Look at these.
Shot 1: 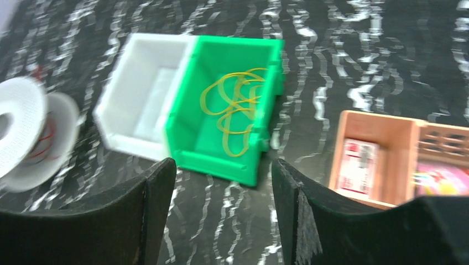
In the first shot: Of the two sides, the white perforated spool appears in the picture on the left.
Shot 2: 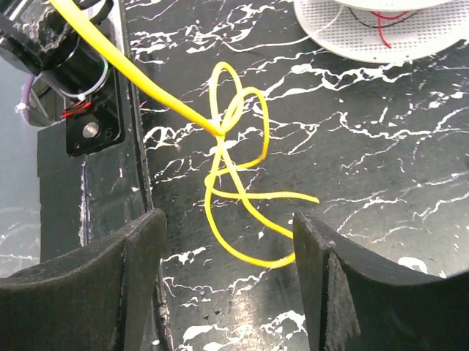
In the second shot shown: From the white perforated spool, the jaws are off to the left as seen in the photo.
